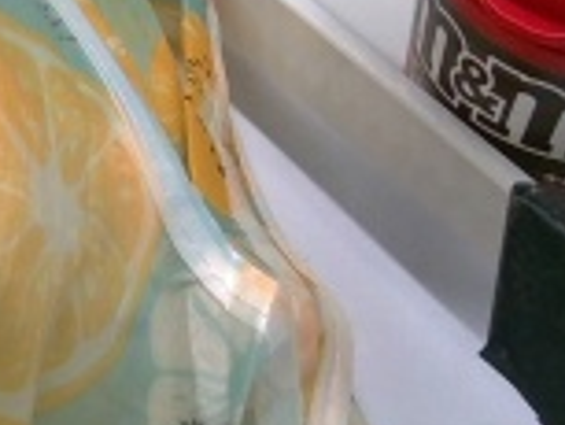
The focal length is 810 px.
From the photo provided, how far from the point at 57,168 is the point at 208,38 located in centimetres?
7.0

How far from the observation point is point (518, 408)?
0.551 ft

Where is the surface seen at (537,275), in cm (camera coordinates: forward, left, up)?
(9.6, -2.8, -0.7)

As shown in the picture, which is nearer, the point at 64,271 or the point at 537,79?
the point at 64,271

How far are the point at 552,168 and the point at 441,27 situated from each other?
0.104 feet

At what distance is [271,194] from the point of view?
192 mm

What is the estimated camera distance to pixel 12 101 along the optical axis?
10.0 centimetres

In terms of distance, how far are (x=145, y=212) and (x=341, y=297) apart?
0.072m

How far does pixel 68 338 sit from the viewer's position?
105mm

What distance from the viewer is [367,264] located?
18.3 cm

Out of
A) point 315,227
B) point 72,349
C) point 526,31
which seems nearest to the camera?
point 72,349

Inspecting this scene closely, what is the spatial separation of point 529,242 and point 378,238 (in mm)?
90

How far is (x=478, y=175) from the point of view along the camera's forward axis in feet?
0.504

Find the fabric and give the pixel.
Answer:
(42, 194)

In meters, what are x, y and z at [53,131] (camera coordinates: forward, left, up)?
(0.112, 0.033, 0.012)

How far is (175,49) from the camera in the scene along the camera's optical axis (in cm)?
16.8

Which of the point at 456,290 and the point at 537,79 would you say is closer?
the point at 537,79

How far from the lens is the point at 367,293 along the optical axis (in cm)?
18.0
